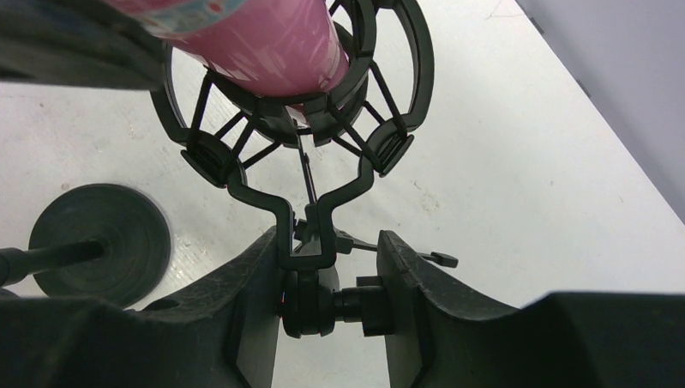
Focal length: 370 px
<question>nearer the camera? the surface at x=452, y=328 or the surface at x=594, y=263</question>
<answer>The surface at x=452, y=328.</answer>
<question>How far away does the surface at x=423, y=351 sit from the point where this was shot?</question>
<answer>~7.9 cm.</answer>
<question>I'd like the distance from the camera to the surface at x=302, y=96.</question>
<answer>~11.0 cm.</answer>
